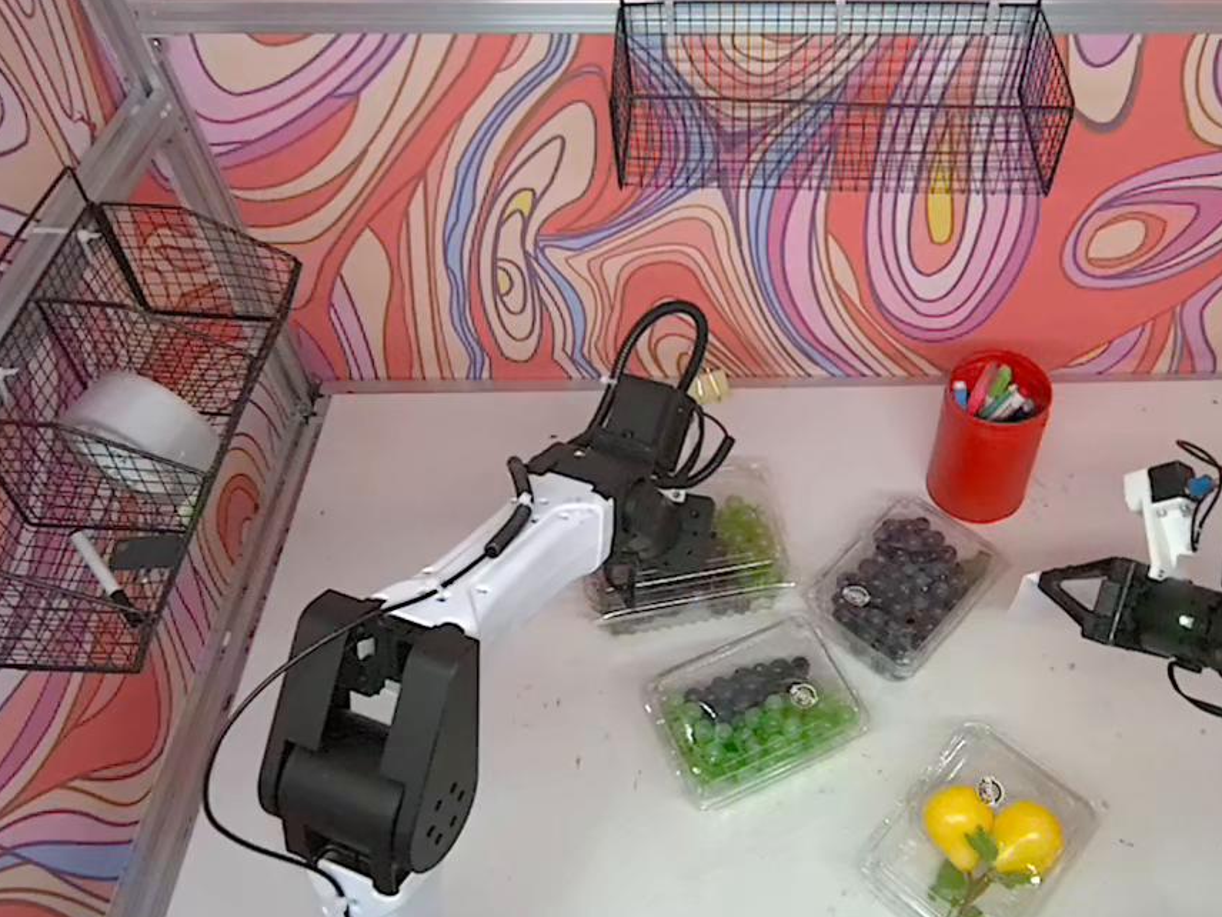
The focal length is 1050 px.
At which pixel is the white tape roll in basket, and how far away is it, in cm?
(147, 416), 75.4 cm
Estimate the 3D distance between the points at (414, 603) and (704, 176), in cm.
66.1
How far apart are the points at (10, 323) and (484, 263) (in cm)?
48.2
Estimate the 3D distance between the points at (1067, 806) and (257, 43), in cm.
96.9
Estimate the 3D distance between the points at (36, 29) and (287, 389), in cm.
48.1
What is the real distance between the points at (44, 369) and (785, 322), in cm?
72.0
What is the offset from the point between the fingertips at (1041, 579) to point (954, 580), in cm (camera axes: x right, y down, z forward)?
-4.9, 1.3, 12.4
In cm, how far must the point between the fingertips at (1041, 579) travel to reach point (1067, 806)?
18.6
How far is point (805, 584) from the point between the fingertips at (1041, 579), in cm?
22.7
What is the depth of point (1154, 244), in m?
1.126
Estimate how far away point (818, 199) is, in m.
1.090
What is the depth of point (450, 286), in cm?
116.5
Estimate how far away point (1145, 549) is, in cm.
78.7
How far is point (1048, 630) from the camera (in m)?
1.024
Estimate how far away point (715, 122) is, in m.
1.024
